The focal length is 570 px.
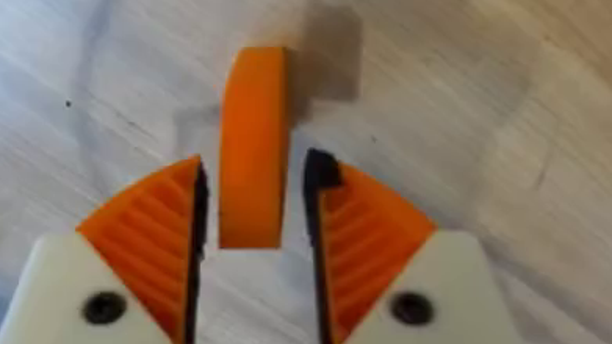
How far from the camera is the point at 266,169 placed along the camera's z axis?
190 millimetres

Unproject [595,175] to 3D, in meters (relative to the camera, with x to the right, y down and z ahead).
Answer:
(0.127, 0.002, 0.269)

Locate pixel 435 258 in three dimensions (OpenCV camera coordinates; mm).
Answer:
(34, 23, 158)

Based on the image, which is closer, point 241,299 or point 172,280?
point 172,280

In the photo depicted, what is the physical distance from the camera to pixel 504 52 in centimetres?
24.6

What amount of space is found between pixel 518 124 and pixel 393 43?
66mm

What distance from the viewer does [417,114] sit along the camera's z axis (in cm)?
25.6

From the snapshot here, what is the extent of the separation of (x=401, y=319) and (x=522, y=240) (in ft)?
0.53

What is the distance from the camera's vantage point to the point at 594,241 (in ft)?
0.93

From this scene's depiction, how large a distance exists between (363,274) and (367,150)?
11.5 cm

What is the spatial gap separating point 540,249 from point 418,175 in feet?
0.23

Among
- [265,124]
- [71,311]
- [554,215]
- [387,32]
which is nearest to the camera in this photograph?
[71,311]

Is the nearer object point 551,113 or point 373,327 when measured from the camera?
point 373,327

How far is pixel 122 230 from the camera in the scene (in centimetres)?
16.3

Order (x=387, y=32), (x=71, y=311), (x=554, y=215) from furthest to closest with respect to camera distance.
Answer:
(x=554, y=215) → (x=387, y=32) → (x=71, y=311)

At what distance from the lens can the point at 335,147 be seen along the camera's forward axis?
0.26m

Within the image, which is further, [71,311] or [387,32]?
[387,32]

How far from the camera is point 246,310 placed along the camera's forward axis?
300 mm

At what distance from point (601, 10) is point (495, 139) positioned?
0.210 ft

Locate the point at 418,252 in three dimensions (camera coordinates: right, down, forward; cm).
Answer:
(3.0, 2.2, 16.1)

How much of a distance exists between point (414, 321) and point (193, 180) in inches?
3.10

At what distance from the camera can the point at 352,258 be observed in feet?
0.53

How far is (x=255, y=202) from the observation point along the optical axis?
0.617 ft
